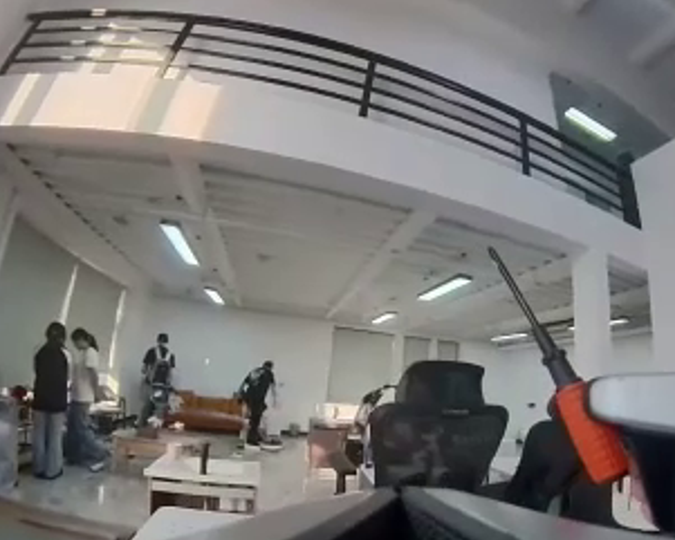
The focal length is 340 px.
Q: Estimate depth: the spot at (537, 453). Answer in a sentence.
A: Seen from the camera, the spot at (537, 453) lies at a depth of 1.11 metres.
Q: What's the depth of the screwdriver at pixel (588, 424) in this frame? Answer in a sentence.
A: From where the picture was taken, the screwdriver at pixel (588, 424) is about 0.13 metres away.
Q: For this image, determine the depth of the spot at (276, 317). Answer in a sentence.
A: The spot at (276, 317) lies at roughly 6.20 metres from the camera.
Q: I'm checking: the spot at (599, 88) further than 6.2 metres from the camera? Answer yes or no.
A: no
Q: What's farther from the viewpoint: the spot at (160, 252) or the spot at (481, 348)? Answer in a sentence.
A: From the camera's viewpoint, the farther of the spot at (160, 252) and the spot at (481, 348) is the spot at (481, 348).
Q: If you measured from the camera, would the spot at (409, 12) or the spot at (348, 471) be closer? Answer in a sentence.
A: Comparing how far the spot at (409, 12) and the spot at (348, 471) are from the camera, the nearer is the spot at (348, 471).
